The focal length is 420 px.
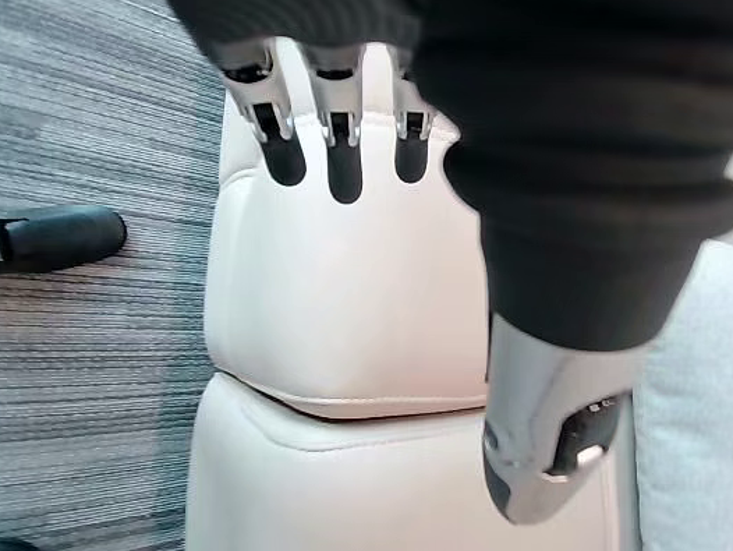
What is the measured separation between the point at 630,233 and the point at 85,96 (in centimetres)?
68.7

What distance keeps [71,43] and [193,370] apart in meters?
0.45

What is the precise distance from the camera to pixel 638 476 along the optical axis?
36.6 centimetres

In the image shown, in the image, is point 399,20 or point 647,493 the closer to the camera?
point 399,20

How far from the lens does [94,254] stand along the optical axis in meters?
0.55

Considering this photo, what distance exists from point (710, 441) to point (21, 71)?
0.82 meters

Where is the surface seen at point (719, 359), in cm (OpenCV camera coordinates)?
(29.2, 6.9, 32.2)

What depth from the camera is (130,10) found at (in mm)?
600

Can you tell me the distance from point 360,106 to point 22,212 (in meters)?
0.56

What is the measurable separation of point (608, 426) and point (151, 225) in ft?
2.07

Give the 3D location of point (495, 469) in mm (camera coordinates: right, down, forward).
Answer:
(27, 40, 85)

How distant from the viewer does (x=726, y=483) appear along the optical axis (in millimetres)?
306

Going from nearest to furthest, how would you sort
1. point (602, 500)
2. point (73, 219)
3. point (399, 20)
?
point (399, 20) → point (602, 500) → point (73, 219)

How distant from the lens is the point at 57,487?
542 millimetres

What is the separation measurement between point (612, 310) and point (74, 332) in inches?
25.08

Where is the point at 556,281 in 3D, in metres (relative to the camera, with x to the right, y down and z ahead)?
(0.027, 0.001, 0.058)

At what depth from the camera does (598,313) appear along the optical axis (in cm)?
5.8

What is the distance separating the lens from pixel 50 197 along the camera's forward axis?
551 mm

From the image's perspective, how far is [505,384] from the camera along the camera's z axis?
0.07 meters

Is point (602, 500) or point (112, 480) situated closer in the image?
point (602, 500)

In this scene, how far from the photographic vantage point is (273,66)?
0.12 metres

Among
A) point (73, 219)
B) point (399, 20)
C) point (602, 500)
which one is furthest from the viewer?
point (73, 219)

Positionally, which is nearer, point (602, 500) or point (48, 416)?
point (602, 500)
